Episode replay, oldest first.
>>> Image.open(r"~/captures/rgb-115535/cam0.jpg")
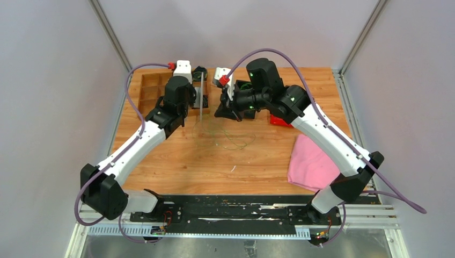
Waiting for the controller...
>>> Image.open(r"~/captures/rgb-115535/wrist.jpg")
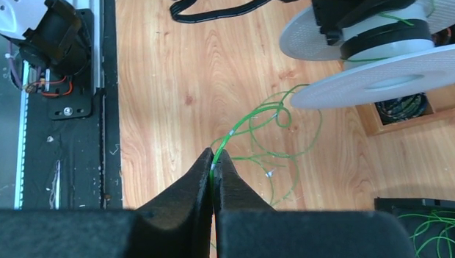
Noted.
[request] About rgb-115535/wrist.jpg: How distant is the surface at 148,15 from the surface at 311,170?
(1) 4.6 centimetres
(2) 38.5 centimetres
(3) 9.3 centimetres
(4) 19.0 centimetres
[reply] (2) 38.5 centimetres
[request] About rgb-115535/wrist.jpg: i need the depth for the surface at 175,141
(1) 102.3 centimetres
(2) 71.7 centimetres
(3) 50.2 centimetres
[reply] (3) 50.2 centimetres
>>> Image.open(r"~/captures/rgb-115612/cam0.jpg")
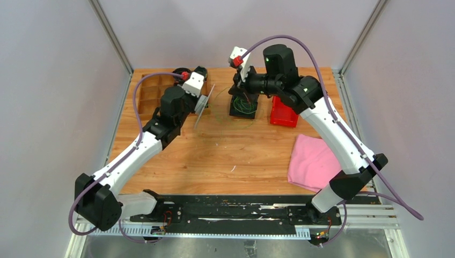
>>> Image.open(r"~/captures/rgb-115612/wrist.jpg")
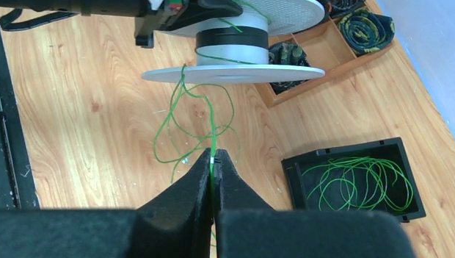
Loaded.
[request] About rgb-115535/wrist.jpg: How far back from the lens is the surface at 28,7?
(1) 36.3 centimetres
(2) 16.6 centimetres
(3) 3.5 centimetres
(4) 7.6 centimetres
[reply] (1) 36.3 centimetres
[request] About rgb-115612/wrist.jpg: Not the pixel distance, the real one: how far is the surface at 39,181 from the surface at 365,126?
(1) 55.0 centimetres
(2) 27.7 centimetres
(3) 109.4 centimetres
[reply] (1) 55.0 centimetres
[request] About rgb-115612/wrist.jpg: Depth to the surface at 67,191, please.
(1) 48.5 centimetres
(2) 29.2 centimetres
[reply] (1) 48.5 centimetres
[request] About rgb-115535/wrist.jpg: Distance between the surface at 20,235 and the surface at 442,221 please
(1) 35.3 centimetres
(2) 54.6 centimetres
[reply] (2) 54.6 centimetres
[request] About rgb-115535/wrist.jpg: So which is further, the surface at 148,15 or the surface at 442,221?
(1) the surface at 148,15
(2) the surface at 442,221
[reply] (1) the surface at 148,15
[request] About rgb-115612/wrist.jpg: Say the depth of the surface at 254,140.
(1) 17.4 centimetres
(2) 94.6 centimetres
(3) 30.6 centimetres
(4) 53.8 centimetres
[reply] (4) 53.8 centimetres
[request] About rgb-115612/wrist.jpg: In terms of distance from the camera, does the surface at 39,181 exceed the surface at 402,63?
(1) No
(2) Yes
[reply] (1) No
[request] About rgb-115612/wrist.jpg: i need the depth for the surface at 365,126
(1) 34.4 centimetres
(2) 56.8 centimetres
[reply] (2) 56.8 centimetres
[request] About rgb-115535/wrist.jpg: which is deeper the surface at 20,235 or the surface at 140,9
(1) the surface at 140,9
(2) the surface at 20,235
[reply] (1) the surface at 140,9
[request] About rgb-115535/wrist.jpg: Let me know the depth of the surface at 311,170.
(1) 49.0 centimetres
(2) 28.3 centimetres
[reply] (1) 49.0 centimetres
